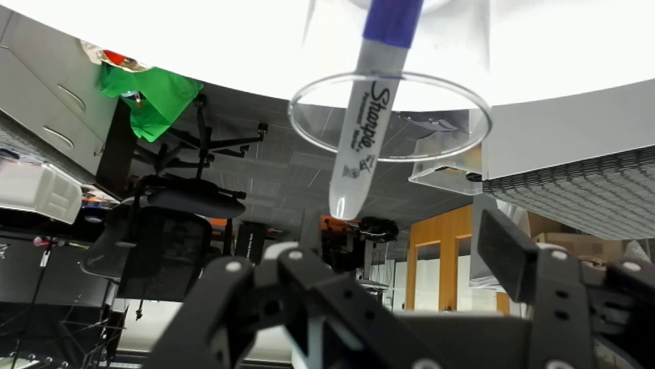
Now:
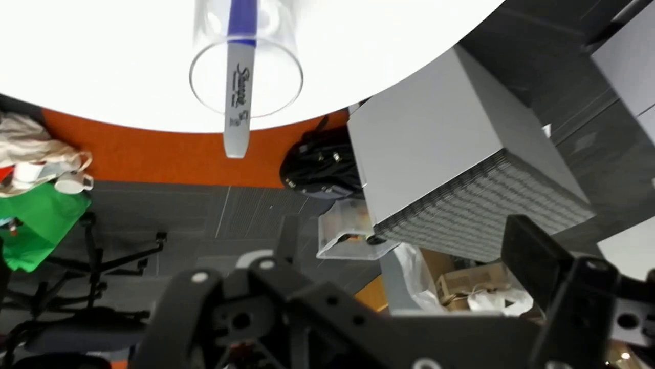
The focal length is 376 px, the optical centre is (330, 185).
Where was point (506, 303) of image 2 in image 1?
hidden
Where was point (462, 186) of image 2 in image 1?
[619, 169]
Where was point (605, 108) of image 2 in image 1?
out of view
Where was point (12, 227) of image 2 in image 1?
[137, 99]
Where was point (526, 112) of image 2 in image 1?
out of view
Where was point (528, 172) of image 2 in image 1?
out of view
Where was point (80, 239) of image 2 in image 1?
[193, 115]
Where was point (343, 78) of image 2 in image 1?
[531, 73]
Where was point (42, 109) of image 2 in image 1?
out of view
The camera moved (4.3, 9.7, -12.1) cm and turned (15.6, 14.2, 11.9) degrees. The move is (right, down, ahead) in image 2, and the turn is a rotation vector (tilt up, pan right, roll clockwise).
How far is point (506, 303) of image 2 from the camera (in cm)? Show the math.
Same point in image 1: hidden, so can't triangulate
Depth ≈ 214.6 cm
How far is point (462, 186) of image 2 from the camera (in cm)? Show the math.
Same point in image 1: (619, 169)
Lens distortion: small
Without the rotation = (619, 169) rotated by (-15.6, -14.2, -11.9) degrees = (496, 224)
Disparity in y = 224 - 186 = 38 px
Pixels from centre = 224 - 185 = 39 px
Depth = (focal length · move down - pixels from centre · move ahead) / disparity = (376 · 9.7 - 39 · (-12.1)) / 38 = (3647.2 - (-471.9)) / 38 = 4119.1 / 38 = 108.4 cm
